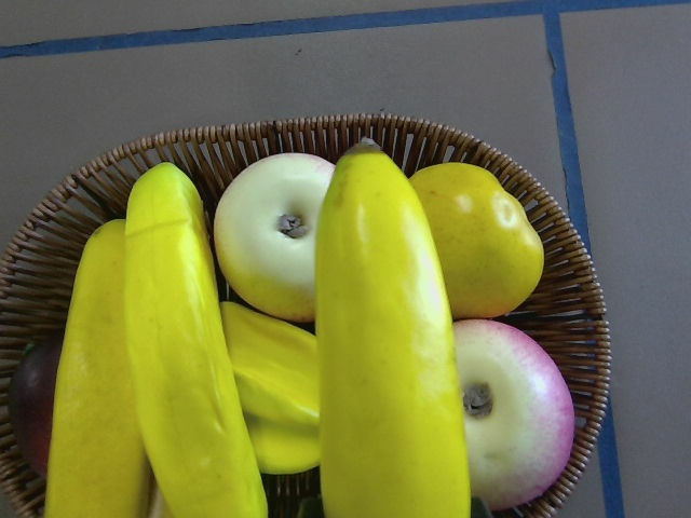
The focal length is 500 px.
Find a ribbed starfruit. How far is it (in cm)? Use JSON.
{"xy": [275, 399], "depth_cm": 21.2}
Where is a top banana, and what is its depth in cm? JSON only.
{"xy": [388, 345], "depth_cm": 10.9}
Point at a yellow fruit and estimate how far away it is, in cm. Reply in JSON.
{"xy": [481, 237], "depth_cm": 21.0}
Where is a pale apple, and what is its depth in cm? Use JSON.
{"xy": [275, 248], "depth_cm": 21.4}
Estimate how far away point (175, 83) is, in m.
0.315
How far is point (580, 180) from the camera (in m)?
0.296
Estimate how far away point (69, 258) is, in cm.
27.3
